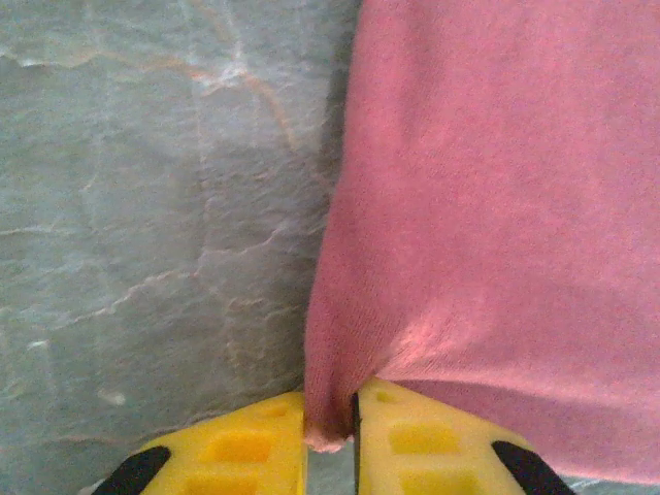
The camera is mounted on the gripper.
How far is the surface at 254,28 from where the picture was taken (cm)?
8.2 centimeters.
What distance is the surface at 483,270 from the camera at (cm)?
9.5 centimeters.
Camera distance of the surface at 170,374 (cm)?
8.8 centimeters.
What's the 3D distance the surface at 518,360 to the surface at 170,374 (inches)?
3.2 inches.
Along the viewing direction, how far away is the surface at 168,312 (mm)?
86 millimeters.
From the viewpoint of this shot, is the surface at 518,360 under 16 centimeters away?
Yes.
